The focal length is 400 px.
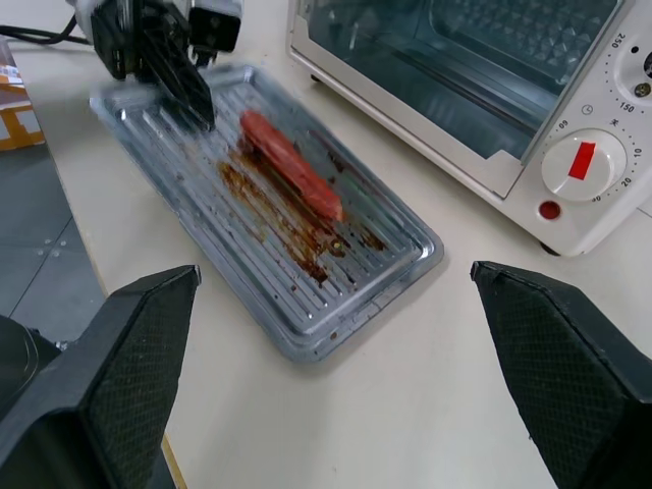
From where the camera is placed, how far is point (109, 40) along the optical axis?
25.7cm

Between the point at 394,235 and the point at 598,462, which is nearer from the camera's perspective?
the point at 598,462

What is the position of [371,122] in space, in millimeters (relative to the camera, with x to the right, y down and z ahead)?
(48, -115, 381)

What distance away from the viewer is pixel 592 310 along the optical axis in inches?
2.75

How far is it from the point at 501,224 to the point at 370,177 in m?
0.105

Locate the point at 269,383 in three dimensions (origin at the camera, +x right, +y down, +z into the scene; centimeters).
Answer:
(-2.5, 6.8, 19.5)

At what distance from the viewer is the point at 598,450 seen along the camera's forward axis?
6.0cm

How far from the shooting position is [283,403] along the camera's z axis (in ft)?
0.624

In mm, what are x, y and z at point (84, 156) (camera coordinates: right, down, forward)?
(-167, -62, 281)

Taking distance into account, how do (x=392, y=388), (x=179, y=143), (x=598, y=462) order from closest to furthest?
(x=598, y=462) < (x=392, y=388) < (x=179, y=143)

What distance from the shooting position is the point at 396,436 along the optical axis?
18.7 centimetres

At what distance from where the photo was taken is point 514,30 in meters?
0.364

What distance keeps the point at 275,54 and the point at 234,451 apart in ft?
1.375

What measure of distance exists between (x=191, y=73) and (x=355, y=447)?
24.9cm

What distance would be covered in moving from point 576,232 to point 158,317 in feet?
0.861

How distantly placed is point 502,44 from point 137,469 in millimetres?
435

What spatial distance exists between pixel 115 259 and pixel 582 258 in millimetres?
311

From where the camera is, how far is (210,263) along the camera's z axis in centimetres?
23.4

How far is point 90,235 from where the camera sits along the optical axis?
236 millimetres

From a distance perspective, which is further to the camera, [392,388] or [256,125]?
[256,125]

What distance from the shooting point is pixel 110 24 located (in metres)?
0.254

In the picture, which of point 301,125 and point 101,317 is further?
point 301,125

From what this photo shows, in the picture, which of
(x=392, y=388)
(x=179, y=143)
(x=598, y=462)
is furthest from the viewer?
(x=179, y=143)
